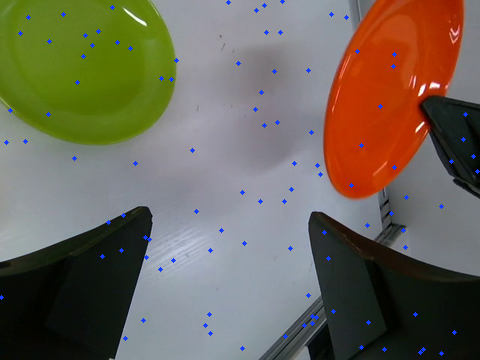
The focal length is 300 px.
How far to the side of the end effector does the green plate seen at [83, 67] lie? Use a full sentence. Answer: The side offset from the fingertips to the green plate seen at [83, 67] works out to 125 mm to the left.
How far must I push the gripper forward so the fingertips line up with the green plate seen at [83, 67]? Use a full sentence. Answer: Along the tool axis, the green plate seen at [83, 67] sits beyond the tool tip by 143 mm.
